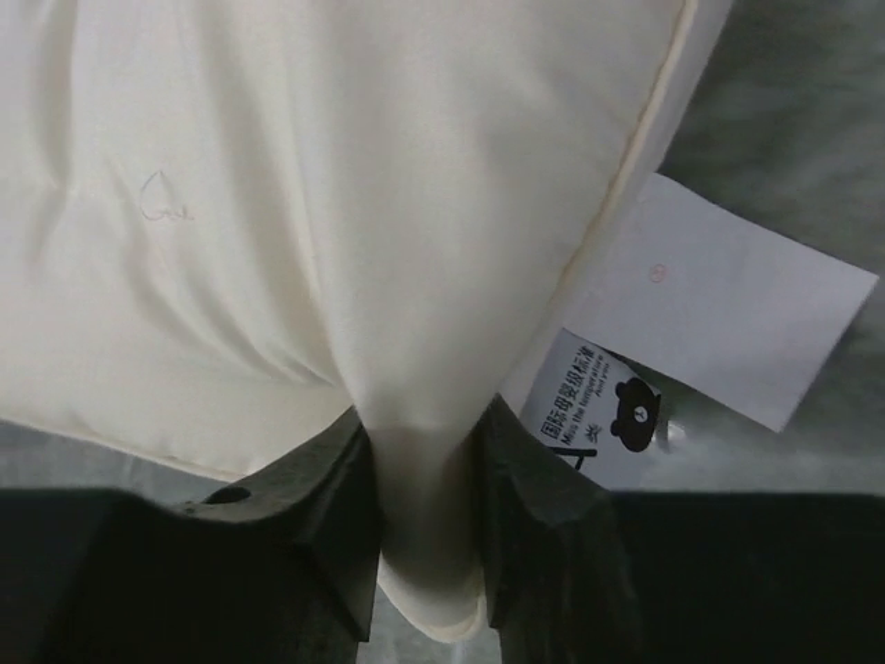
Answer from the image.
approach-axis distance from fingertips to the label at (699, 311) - 3.1 centimeters
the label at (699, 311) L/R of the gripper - right
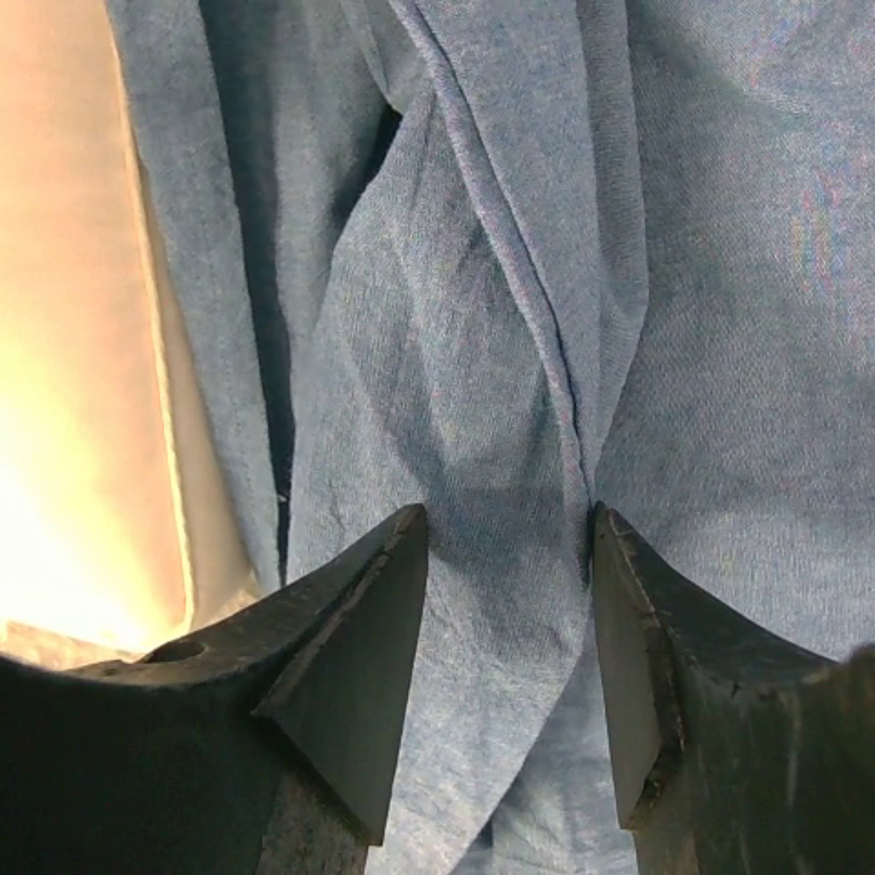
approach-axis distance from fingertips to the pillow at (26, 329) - 5.3 centimeters
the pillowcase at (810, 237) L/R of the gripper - right
